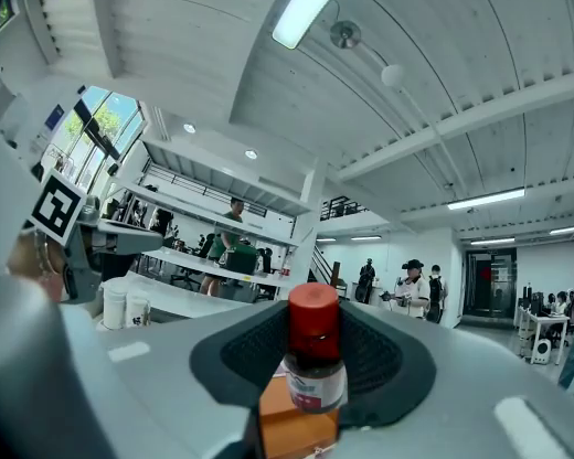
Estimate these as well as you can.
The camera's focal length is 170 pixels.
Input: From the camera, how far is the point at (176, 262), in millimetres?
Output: 1197 millimetres
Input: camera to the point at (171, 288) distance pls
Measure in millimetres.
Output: 1564 millimetres
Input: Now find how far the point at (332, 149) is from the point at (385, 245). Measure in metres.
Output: 3.474 metres
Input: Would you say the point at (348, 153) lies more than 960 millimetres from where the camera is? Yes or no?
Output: Yes
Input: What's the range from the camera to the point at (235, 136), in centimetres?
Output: 208.2 centimetres
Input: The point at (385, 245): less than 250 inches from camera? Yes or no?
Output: Yes
